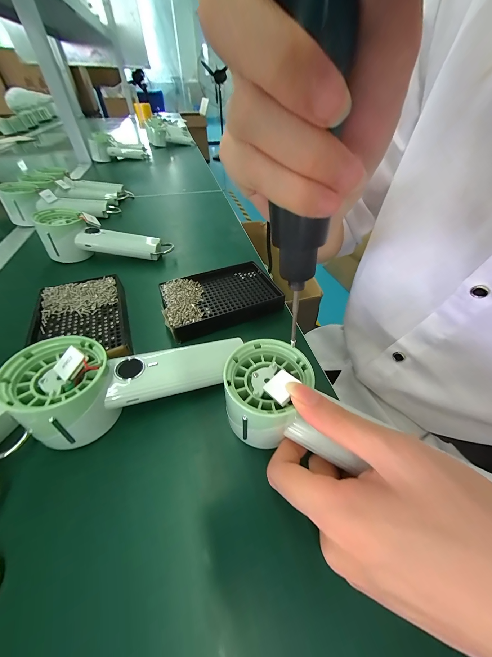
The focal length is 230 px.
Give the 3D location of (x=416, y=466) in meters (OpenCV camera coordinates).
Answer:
(0.079, 0.064, 0.109)

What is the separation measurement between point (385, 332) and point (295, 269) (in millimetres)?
189

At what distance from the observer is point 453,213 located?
19.6cm

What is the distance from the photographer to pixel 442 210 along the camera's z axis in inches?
7.94

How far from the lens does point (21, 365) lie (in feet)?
0.552

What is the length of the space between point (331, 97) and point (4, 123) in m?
1.937

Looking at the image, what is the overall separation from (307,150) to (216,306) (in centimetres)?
21.1

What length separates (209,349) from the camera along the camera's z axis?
0.222 meters

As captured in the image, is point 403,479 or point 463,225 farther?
point 463,225

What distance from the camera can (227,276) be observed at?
330mm

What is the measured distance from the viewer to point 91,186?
1.784 feet

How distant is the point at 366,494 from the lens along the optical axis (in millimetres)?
111

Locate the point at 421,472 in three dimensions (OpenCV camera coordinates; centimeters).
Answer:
(8.0, 6.6, 10.7)

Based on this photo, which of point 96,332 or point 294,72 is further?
point 96,332

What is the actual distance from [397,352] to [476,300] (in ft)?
0.282

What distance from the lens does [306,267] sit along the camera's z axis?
13.7 cm

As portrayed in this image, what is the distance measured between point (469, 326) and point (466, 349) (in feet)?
0.073

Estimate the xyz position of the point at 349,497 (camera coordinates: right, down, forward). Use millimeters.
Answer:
(50, 81, 113)

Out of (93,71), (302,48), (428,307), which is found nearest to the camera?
(302,48)

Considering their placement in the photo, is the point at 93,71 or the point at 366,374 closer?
the point at 366,374

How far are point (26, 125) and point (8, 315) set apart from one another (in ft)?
5.801

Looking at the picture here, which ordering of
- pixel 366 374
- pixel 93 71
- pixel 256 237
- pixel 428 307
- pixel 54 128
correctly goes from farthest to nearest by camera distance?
pixel 93 71 > pixel 54 128 > pixel 256 237 > pixel 366 374 > pixel 428 307

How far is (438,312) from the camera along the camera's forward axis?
0.735ft
